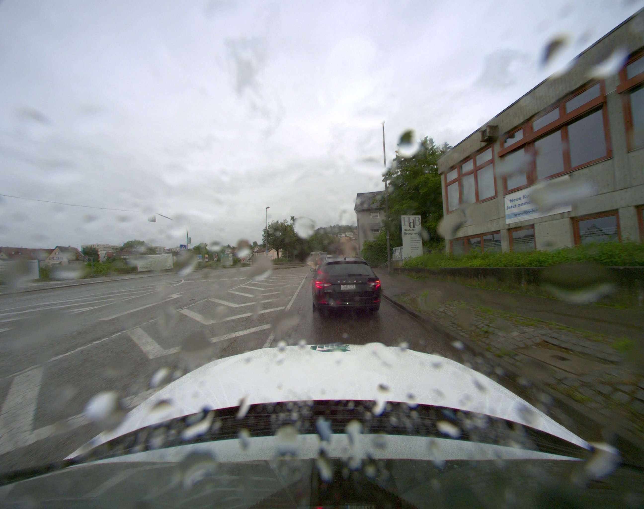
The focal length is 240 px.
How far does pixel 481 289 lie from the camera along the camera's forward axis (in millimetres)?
7964

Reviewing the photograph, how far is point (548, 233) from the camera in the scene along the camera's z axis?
8.66 metres

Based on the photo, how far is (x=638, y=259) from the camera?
15.9 ft

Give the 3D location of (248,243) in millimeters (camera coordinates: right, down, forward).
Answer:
(-8332, -980, 25738)

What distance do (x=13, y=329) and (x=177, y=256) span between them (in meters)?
27.1

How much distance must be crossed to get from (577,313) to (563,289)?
1.79 meters

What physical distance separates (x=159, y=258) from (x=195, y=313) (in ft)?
86.5

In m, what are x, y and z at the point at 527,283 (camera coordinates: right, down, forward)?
(5.76, 0.87, 6.89)

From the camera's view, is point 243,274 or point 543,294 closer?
point 543,294

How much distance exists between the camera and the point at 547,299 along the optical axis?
594cm

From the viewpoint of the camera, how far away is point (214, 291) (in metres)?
10.6

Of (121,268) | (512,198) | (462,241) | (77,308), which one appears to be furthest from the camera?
(121,268)

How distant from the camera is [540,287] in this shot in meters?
6.53

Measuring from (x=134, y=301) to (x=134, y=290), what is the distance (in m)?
3.40

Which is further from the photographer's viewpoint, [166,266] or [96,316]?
[166,266]

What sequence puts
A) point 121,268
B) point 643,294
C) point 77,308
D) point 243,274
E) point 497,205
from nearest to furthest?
point 643,294 → point 77,308 → point 497,205 → point 243,274 → point 121,268

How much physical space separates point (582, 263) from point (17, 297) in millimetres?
19551

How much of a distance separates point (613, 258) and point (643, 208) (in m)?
2.84

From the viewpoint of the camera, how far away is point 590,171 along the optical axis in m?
7.38

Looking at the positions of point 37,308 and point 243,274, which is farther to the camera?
point 243,274

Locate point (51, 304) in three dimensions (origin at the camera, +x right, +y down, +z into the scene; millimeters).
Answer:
(-9669, 1781, 8472)

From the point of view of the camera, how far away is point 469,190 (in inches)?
501

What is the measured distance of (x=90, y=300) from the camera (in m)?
8.88
